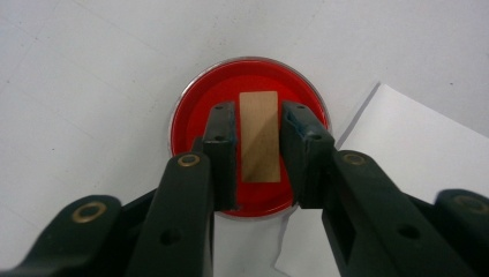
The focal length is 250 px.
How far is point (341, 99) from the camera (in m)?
0.131
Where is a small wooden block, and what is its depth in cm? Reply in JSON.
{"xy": [258, 105], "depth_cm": 8.8}
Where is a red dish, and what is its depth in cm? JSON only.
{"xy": [247, 74], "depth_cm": 12.3}
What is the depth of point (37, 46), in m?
0.144
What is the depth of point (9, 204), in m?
0.140
